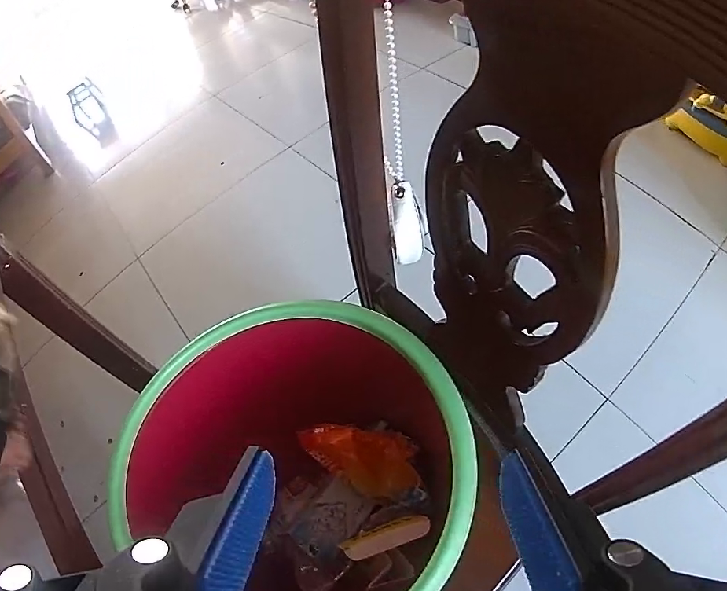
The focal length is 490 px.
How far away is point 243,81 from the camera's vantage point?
183.4 cm

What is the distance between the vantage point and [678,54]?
5.71 inches

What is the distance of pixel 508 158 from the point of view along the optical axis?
27.4cm

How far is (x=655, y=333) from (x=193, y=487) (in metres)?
1.02

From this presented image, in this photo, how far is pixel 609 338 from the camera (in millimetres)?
988

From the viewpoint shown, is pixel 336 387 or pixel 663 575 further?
pixel 336 387

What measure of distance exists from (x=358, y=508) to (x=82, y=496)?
0.97 meters

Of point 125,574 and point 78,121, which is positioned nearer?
point 125,574

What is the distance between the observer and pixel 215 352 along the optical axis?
0.35 m

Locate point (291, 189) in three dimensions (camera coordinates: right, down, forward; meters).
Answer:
(-0.213, -0.313, 1.396)

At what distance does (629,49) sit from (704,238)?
1.23 meters

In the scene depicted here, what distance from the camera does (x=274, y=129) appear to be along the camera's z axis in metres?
1.58

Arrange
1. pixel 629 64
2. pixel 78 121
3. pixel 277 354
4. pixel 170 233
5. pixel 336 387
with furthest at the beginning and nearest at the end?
pixel 78 121 → pixel 170 233 → pixel 336 387 → pixel 277 354 → pixel 629 64

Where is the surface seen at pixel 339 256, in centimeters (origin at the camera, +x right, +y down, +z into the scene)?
(-6.0, -9.9, 122.6)

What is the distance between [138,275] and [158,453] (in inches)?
44.77

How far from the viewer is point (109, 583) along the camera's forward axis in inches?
2.43

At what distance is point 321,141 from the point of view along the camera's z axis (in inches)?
58.83

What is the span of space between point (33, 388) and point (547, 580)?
1546 millimetres

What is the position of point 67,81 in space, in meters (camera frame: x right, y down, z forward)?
(-1.861, -1.386, 2.411)

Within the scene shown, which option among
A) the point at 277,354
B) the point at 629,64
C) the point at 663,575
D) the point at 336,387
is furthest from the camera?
the point at 336,387

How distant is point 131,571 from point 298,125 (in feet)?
5.39

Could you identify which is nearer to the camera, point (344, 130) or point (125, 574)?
point (125, 574)

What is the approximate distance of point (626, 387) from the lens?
0.92 meters
